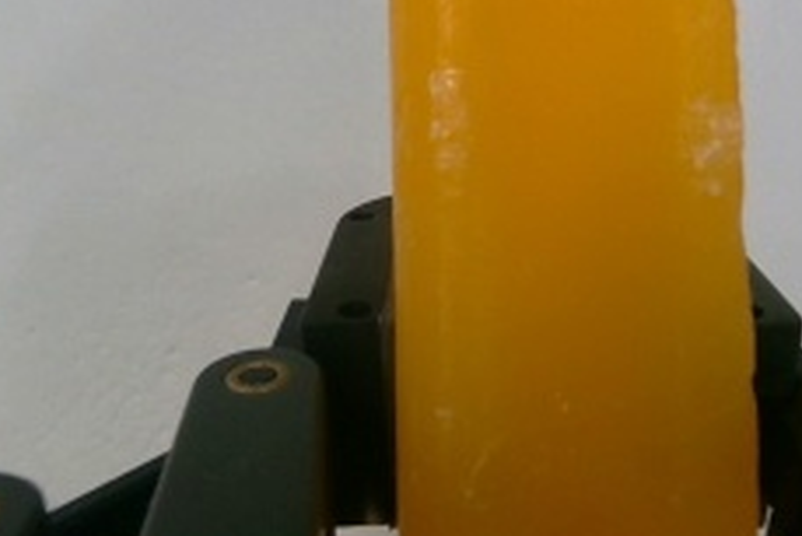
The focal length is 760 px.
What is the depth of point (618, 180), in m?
0.072
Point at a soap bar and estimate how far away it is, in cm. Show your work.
Position in the image: (579, 429)
Edges: (398, 283), (745, 277)
Size in the image = sqrt((745 - 398)**2 + (283 - 277)**2) = 347 px
Real size ~ 3.4 cm
Distance = focal length * real size / size in the image = 760 * 3.4 / 347 = 7.4 cm
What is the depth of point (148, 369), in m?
0.167
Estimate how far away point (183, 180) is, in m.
0.173
